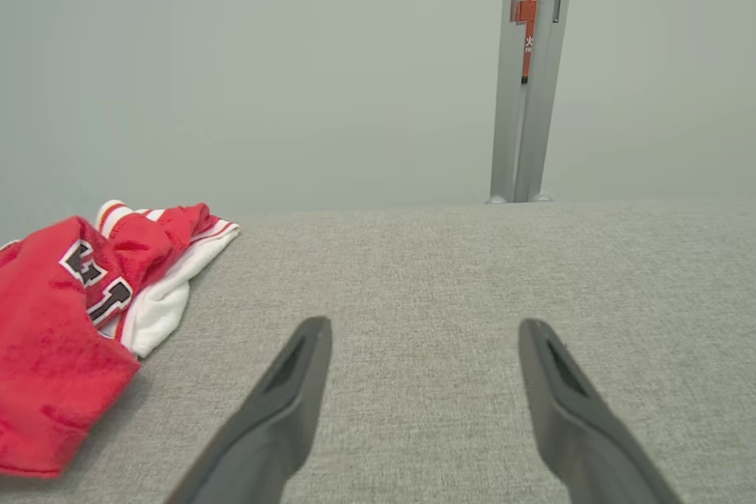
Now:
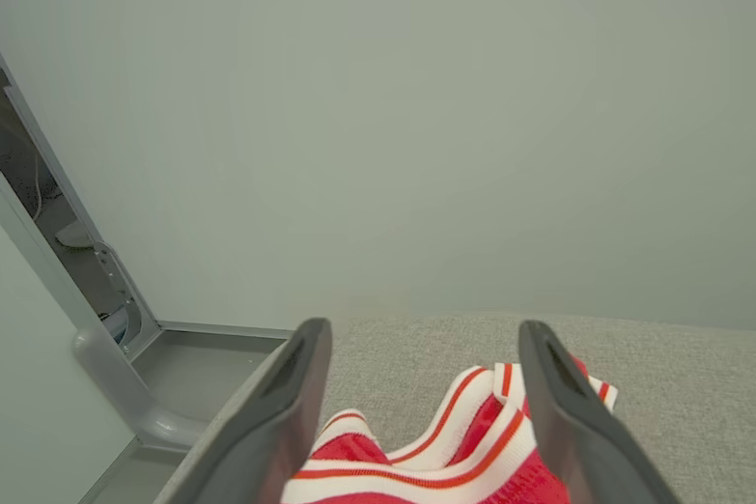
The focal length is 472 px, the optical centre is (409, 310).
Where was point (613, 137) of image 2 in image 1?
[308, 114]
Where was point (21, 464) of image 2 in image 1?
out of view
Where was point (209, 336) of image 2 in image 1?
out of view
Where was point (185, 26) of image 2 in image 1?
out of view
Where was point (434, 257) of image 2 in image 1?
hidden
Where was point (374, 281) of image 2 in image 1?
hidden
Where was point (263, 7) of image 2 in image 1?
out of view
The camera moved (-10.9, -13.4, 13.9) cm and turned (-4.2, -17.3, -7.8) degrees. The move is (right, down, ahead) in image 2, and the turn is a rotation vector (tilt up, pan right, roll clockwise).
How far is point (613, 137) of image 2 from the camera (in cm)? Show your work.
In image 1: (308, 114)
Lens distortion: small
Without the rotation = (308, 114) rotated by (4.2, 17.3, 7.8) degrees = (481, 72)
Shift in x = 481 - 613 = -132 px
Pixels from centre = 481 - 409 = 72 px
Depth = (focal length * move right - pixels from centre * move ahead) / shift = (472 * (-10.9) - 72 * 13.9) / (-132) = (-5144.8 - 1000.8) / (-132) = -6145.6 / (-132) = 46.6 cm
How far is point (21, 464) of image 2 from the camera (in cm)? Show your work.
In image 1: out of view, so can't triangulate
Depth by eye: about 48.4 cm
